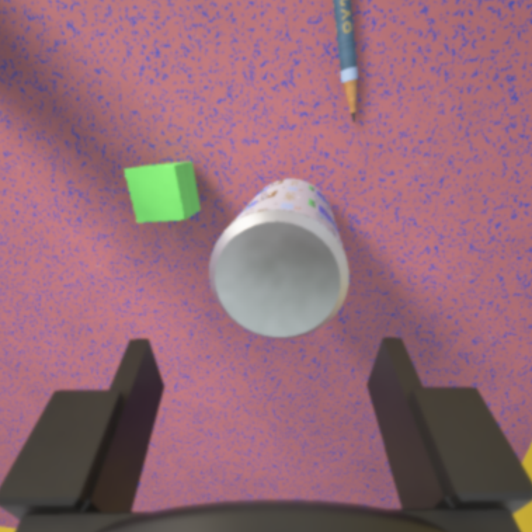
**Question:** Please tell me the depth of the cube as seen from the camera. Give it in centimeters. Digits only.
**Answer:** 22.3

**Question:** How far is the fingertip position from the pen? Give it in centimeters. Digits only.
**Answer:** 20.8

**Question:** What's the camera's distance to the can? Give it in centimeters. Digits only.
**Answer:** 14.4

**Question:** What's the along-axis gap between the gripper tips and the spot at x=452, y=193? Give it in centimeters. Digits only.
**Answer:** 16.0

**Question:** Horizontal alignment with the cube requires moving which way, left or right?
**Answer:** left

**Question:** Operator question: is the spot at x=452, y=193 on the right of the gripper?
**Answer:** yes

